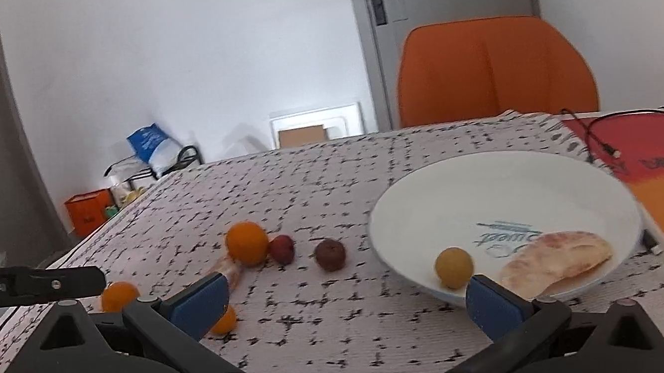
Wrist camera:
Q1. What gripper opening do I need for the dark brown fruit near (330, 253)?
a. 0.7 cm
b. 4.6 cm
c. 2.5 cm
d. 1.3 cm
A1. c

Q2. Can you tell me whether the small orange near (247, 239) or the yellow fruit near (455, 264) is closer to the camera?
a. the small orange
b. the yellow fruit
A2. b

